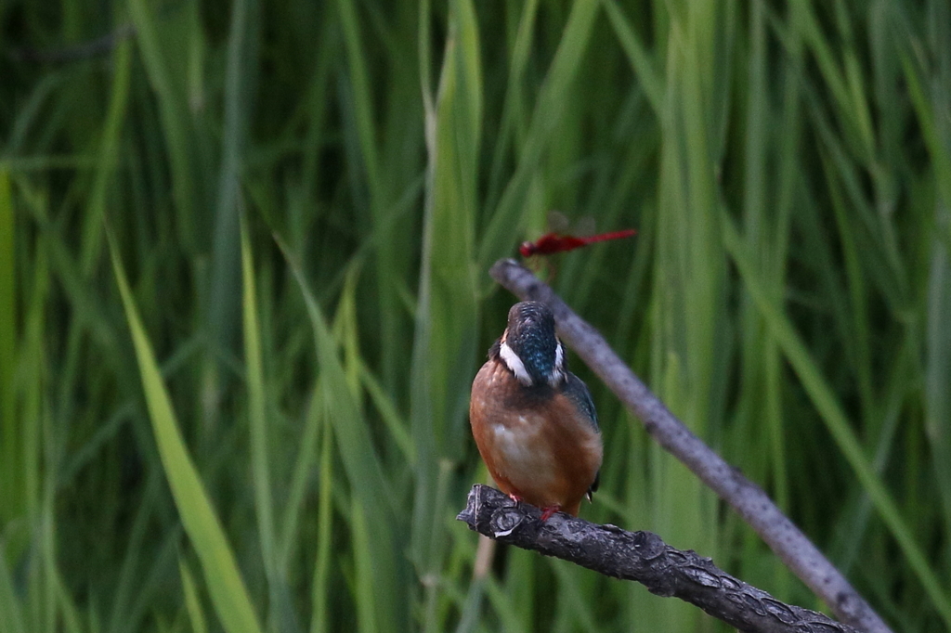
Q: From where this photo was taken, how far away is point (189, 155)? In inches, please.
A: Somewhere near 27.2 in.
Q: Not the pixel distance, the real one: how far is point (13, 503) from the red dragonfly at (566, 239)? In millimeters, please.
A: My estimate is 250 mm.
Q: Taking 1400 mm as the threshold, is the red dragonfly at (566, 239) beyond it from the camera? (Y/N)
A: N
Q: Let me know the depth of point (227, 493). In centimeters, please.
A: It's about 70.1 cm away.
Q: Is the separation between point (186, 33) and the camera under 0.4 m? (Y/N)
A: N
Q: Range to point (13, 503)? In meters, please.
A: 0.636 m from the camera.
